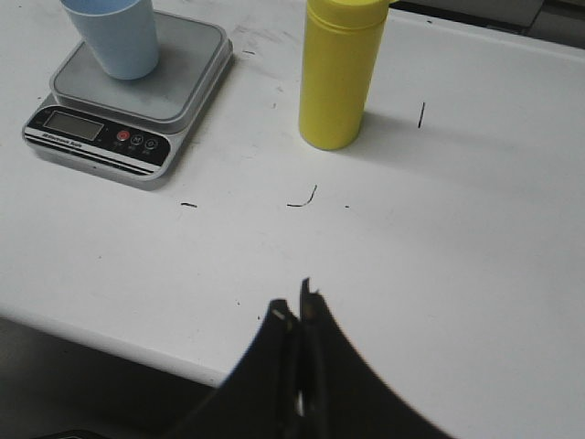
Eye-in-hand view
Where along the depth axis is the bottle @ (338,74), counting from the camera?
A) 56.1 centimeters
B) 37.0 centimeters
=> B
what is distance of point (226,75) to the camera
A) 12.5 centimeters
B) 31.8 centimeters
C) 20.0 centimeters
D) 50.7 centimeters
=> D
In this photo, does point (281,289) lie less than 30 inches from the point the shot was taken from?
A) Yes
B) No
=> A
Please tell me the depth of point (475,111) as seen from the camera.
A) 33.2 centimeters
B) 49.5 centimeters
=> B
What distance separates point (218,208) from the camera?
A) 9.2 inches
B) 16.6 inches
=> B
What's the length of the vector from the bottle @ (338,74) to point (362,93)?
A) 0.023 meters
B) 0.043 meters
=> B
